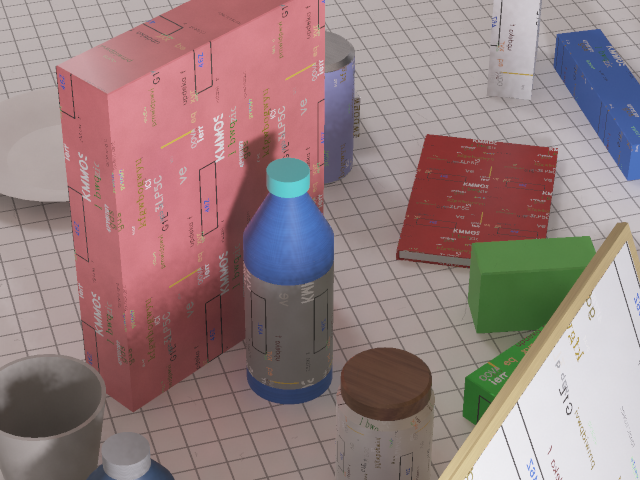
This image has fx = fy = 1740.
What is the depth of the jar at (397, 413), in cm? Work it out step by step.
Physical span: about 6.5 cm
Edge pixels: (336, 413), (433, 414)
Span in pixels = sqrt((433 - 336)^2 + (414 - 413)^2) = 97 px
Distance from the camera = focal length * physical span / span in pixels = 1740 * 6.5 / 97 = 116.6 cm
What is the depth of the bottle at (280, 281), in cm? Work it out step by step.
Physical span: about 6.4 cm
Edge pixels: (244, 281), (333, 281)
Span in pixels = 333 - 244 = 89 px
Distance from the camera = focal length * physical span / span in pixels = 1740 * 6.4 / 89 = 125.1 cm
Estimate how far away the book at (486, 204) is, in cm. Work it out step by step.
Physical span: about 11.8 cm
Edge pixels: (410, 196), (549, 212)
Span in pixels = sqrt((549 - 410)^2 + (212 - 196)^2) = 140 px
Distance from the camera = focal length * physical span / span in pixels = 1740 * 11.8 / 140 = 146.7 cm
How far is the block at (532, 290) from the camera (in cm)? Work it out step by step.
Physical span: about 7.0 cm
Edge pixels: (529, 239), (535, 329)
Span in pixels = sqrt((535 - 529)^2 + (329 - 239)^2) = 90 px
Distance from the camera = focal length * physical span / span in pixels = 1740 * 7.0 / 90 = 135.3 cm
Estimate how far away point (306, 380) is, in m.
1.281
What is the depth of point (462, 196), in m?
1.485
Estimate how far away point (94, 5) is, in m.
1.763
